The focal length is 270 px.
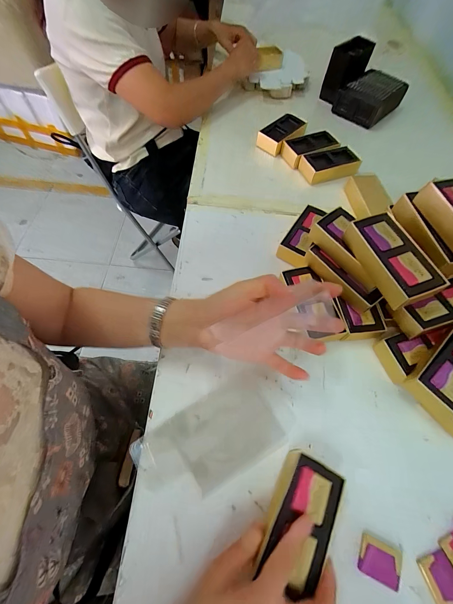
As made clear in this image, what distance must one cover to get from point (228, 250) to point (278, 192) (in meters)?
0.188

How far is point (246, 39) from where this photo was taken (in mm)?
707

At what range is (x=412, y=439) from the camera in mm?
332

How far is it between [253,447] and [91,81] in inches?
33.46

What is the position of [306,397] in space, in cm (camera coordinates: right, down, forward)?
(10.3, 12.3, 34.6)

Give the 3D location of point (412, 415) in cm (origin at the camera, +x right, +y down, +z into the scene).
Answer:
(24.0, 14.7, 34.5)

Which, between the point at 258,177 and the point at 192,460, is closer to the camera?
the point at 192,460

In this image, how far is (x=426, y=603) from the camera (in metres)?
0.260

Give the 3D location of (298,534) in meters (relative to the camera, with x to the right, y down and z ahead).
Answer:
(0.065, 0.211, 0.243)

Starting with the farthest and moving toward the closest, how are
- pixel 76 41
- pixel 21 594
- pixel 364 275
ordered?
1. pixel 76 41
2. pixel 364 275
3. pixel 21 594

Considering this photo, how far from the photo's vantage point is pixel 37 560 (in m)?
0.203

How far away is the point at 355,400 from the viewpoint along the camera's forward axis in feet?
1.150

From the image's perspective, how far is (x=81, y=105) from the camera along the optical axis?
0.702 metres

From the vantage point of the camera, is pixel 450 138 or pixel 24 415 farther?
pixel 450 138

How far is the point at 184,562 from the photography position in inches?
10.27

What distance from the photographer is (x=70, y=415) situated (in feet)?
0.837

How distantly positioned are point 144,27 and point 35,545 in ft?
3.551

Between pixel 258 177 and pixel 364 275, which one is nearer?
pixel 364 275

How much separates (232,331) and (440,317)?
0.919 feet

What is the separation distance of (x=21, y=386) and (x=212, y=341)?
16.4 cm

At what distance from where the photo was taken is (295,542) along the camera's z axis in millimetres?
239

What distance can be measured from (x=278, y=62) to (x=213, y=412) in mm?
887

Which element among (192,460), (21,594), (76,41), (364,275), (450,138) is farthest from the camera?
(450,138)
